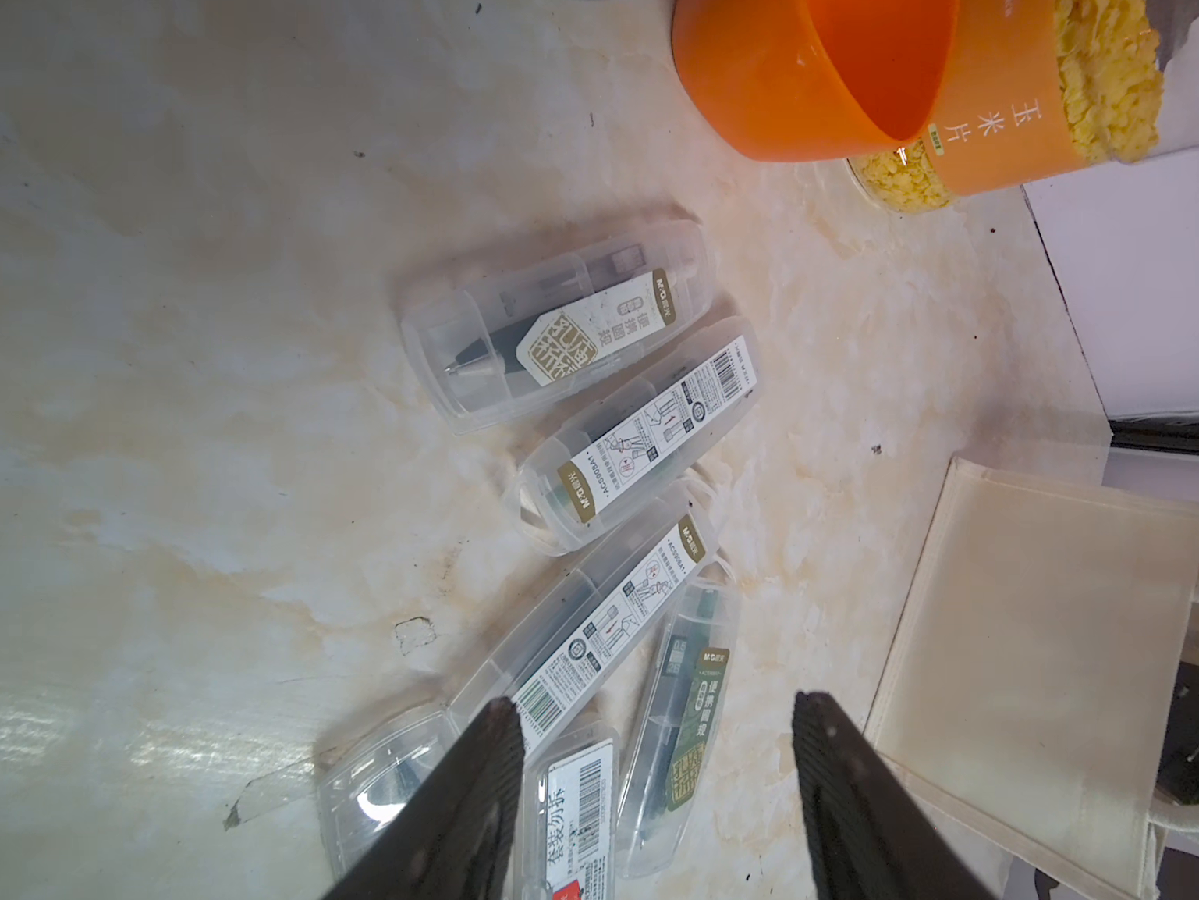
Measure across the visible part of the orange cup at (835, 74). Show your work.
Actual size ≈ 11.5 cm
Endpoints: (679, 74), (941, 74)
Size in pixels = 941 - 679 = 262 px
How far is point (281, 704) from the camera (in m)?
0.164
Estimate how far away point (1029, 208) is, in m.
0.528
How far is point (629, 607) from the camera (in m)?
0.222
